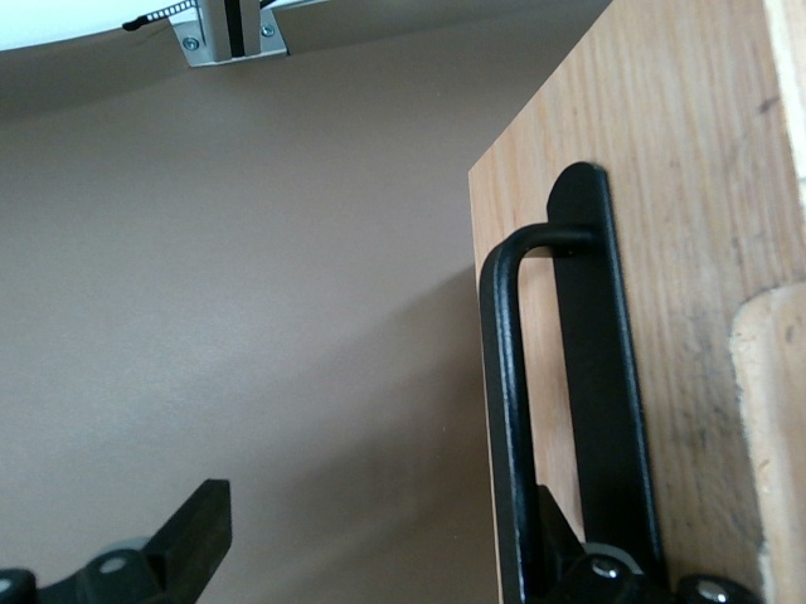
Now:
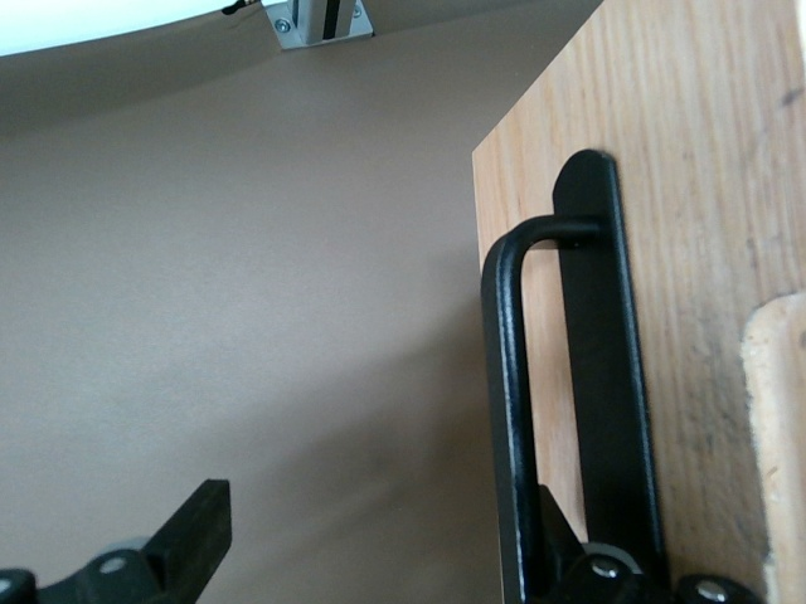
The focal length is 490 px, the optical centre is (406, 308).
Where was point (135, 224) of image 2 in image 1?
[19, 242]
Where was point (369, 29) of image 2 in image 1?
[283, 48]
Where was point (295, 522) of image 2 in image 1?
hidden
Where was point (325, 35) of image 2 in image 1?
[234, 53]
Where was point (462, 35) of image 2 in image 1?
[382, 55]
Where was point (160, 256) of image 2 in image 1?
[45, 275]
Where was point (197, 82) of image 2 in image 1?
[96, 98]
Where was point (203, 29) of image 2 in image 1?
[106, 45]
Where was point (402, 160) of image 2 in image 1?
[313, 179]
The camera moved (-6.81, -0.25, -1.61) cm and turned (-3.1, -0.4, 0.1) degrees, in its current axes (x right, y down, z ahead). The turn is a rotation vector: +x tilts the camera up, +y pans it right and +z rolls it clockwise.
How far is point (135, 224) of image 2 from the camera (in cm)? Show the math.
Match in image 1: (19, 242)
Lens distortion: small
With the camera's turn undone = (19, 242) rotated by (3.1, 0.4, -0.1) degrees = (21, 216)
Shift in x = 21 − 135 = -114 px
Pixels from centre = 21 − 406 = -385 px
Depth = (focal length × move right − pixels from centre × move ahead) / shift = (490 × (-6.81) − (-385) × (-1.61)) / (-114) = (-3336.9 − 619.85) / (-114) = -3956.75 / (-114) = 34.7 cm
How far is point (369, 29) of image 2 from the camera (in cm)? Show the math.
Match in image 1: (283, 48)
Lens distortion: small
With the camera's turn undone = (283, 48) rotated by (3.1, 0.4, -0.1) degrees = (282, 14)
Shift in x = 282 − 369 = -87 px
Pixels from centre = 282 − 406 = -124 px
Depth = (focal length × move right − pixels from centre × move ahead) / shift = (490 × (-6.81) − (-124) × (-1.61)) / (-87) = (-3336.9 − 199.64) / (-87) = -3536.54 / (-87) = 40.6 cm
